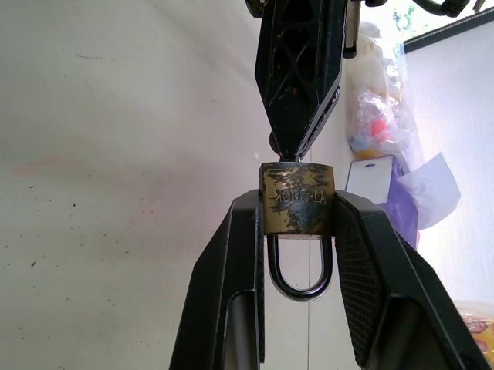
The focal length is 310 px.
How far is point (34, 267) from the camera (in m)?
0.121
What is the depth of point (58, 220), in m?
0.132
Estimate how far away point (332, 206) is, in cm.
9.7
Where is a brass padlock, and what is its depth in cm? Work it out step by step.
Position in the image: (299, 199)
Edge pixels: (296, 233), (297, 161)
Size in the image = √((297 - 296)² + (233 - 161)²) = 72 px
Physical size ≈ 2.3 cm
Distance from the camera = focal length × physical size / size in the image = 310 × 2.3 / 72 = 9.9 cm
